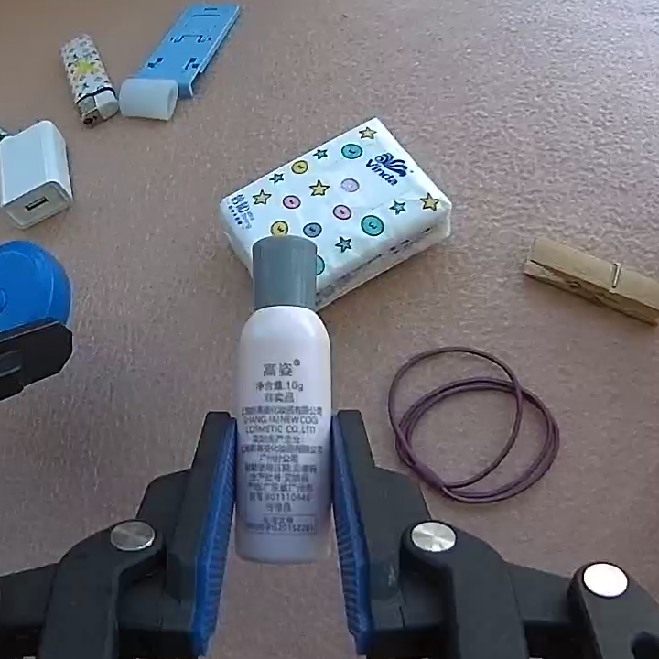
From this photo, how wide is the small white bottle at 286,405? 1.9 cm.
